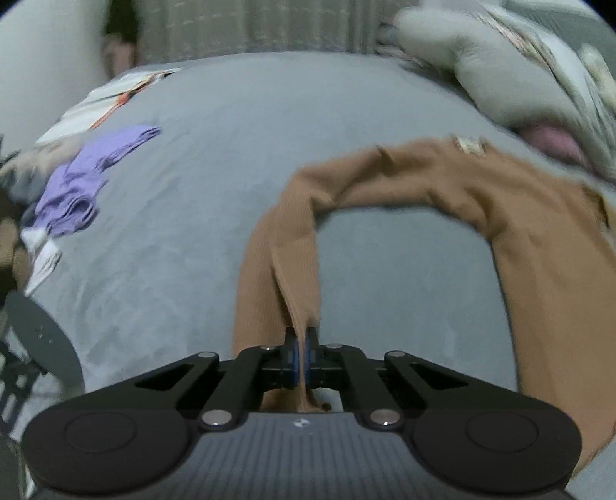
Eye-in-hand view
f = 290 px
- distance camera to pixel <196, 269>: 0.217 m.
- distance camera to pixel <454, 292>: 0.203 m.
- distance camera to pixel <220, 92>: 0.562 m.
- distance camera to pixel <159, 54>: 1.604 m.
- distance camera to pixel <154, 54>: 1.593 m.
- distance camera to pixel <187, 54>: 1.647 m.
